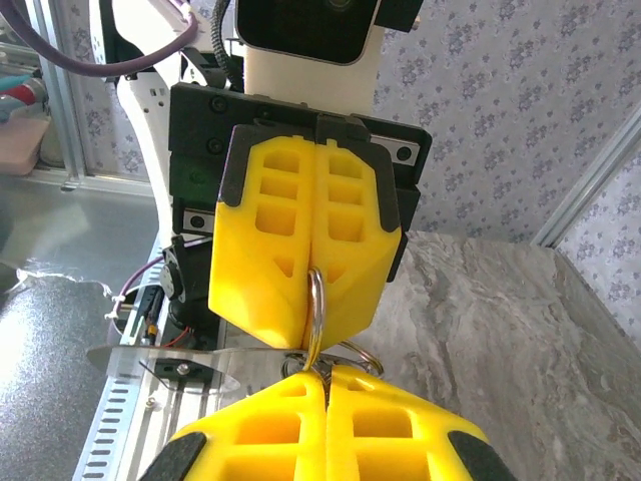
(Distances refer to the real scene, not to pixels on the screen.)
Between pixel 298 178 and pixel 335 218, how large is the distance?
1.6cm

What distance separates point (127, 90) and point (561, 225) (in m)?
0.912

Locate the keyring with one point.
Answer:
(314, 310)

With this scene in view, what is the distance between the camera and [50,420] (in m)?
0.412

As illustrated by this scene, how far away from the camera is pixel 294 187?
0.112 meters

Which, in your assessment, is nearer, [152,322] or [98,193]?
[152,322]

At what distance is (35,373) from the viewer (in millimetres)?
442

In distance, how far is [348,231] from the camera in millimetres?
110

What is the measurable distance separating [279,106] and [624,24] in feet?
2.552

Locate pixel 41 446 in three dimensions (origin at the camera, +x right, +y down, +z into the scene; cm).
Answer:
(-28.5, 20.9, 39.4)

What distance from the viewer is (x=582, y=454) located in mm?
520

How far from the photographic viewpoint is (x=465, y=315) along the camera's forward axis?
0.666 m

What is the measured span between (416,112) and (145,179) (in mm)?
517

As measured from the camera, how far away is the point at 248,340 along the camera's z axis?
539 mm

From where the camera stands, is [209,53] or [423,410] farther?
[209,53]

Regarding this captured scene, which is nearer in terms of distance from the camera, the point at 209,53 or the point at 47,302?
the point at 209,53

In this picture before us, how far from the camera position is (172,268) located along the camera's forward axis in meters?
0.436

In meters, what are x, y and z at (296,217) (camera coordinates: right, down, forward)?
(-0.007, -0.006, 0.103)
